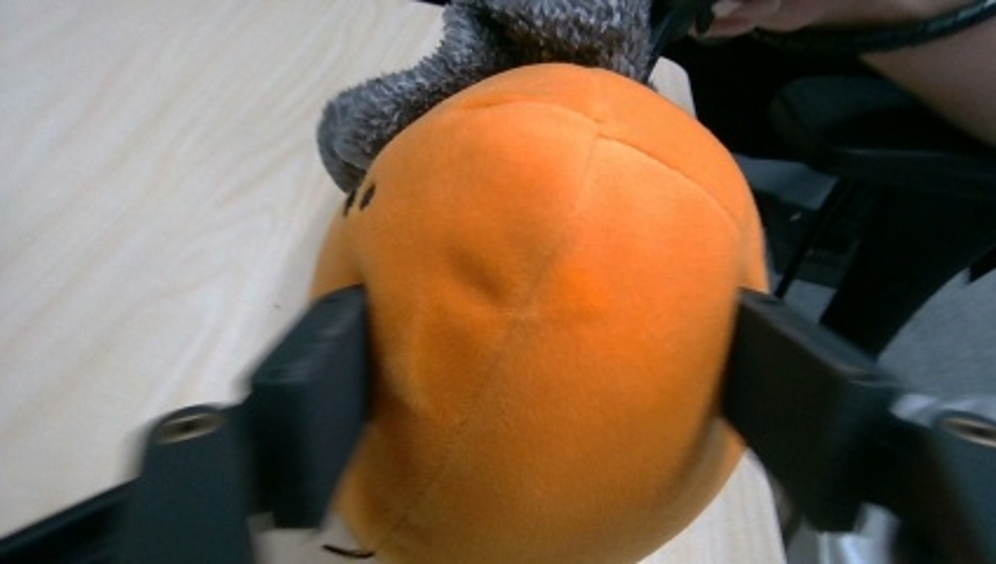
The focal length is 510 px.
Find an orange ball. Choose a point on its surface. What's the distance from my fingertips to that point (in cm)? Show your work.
Where the fingertips would meet: at (541, 316), depth ≈ 11.4 cm
Orange ball: at (553, 271), depth ≈ 7.5 cm
Forward = object depth - fingertip depth = 7.5 - 11.4 = -3.9 cm
Right of the fingertips ≈ -0.1 cm
Down from the fingertips ≈ -0.9 cm
Distance = √(forward² + right² + down²) = √((-3.9)² + (-0.1)² + (-0.9)²) = 4.0 cm
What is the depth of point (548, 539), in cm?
7.9
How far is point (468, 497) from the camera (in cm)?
7.8
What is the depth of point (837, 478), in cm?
6.7
